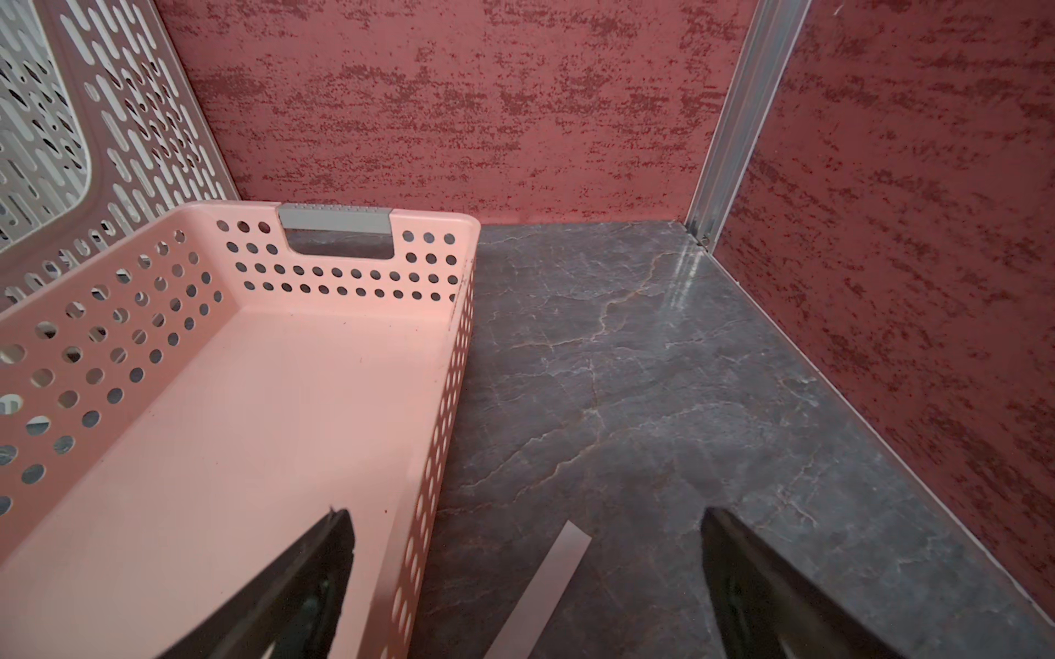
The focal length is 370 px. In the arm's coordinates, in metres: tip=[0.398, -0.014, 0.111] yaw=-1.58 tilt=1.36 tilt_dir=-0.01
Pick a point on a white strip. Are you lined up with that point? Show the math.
White strip: at (548, 581)
Where the gripper would land, going straight down: (529, 649)
Gap right in the image ≈ 0.009 m
Gap up in the image ≈ 0.024 m
Image right, in the arm's axes = (cos(yaw), sin(yaw)) = (cos(-1.58), sin(-1.58)) = (-0.009, -1.000)
Image up, in the arm's axes = (-sin(yaw), cos(yaw)) = (1.000, -0.009)
Move = gap right × image right + gap up × image up = 0.009 × (-0.009, -1.000) + 0.024 × (1.000, -0.009) = (0.024, -0.009) m
Target = tip + move = (0.398, -0.014) + (0.024, -0.009) = (0.422, -0.023) m
Distance to move = √(0.024² + (-0.009)²) = 0.026 m
Lined up (within 0.02 m)? 0.026 ≥ 0.02, so no
